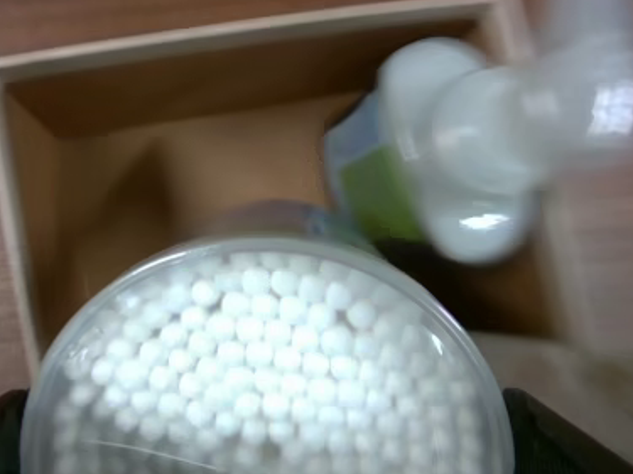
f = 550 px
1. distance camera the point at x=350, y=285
Depth: 8.8 cm.
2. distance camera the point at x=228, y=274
Depth: 8.5 cm.
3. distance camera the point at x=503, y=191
Depth: 17.3 cm.
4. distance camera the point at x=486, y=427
Depth: 9.2 cm.
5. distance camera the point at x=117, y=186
Depth: 26.1 cm.
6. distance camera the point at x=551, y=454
Depth: 7.7 cm.
